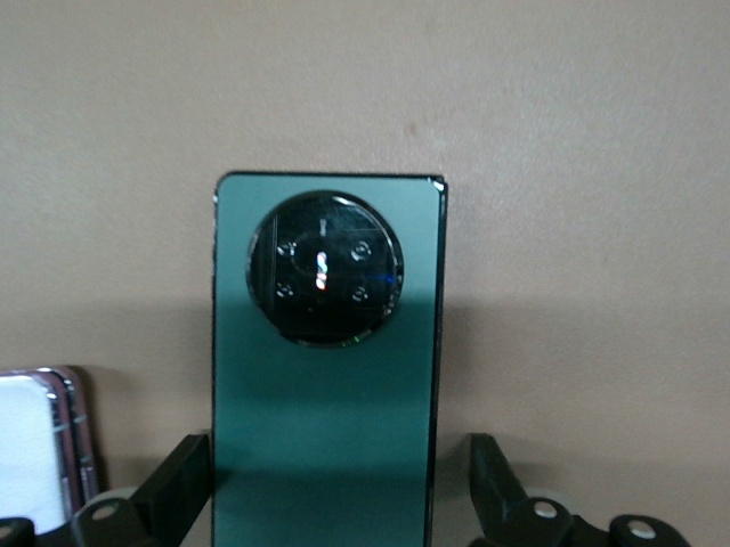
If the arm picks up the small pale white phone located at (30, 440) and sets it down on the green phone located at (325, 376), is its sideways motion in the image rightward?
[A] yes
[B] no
[A]
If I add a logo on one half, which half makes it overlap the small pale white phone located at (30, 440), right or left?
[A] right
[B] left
[B]
